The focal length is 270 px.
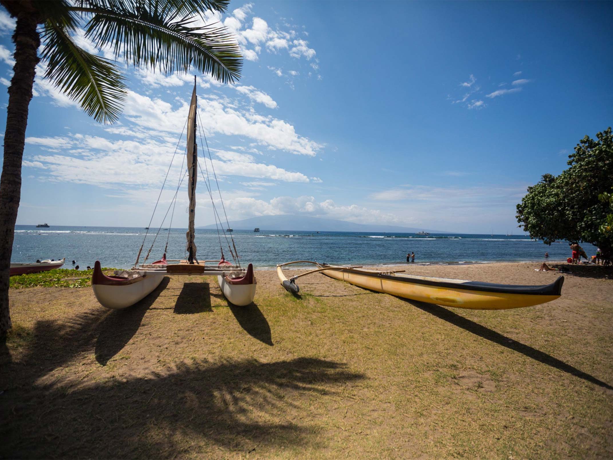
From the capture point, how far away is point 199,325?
605 cm

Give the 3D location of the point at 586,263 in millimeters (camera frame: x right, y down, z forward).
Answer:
(21477, 2601, 19697)

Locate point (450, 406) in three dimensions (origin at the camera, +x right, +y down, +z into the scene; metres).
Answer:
(2.09, 2.56, 3.80)

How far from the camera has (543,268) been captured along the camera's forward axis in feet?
56.8

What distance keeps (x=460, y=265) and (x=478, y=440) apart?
70.6 ft

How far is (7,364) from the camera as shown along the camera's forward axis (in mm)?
4187

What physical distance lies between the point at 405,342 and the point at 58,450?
5516 mm

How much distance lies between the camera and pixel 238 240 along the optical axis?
6518cm

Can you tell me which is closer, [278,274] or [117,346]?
[117,346]

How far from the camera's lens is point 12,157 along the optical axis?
4.66m

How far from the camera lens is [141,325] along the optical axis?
5906 millimetres

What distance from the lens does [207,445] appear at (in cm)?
293

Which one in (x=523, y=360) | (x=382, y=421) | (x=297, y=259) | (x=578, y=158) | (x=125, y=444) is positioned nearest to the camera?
(x=125, y=444)

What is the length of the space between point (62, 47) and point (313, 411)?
318 inches

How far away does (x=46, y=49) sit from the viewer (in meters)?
5.32

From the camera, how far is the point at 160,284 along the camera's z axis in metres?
8.87

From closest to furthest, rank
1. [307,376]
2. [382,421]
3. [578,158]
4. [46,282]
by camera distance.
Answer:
[382,421], [307,376], [46,282], [578,158]

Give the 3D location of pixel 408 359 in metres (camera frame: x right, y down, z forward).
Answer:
(1.98, 2.49, 5.07)

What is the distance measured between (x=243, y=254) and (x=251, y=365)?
2894 centimetres

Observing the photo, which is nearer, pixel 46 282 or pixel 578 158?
pixel 46 282

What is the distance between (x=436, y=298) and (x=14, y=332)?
29.5ft

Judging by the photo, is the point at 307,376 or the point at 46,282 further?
the point at 46,282

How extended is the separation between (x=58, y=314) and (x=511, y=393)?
355 inches
